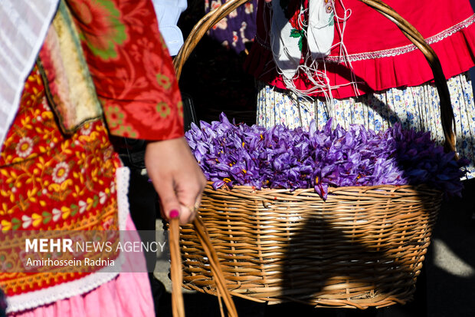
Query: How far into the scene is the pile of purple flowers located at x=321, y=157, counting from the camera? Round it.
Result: 131 cm
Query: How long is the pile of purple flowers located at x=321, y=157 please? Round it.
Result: 48 cm
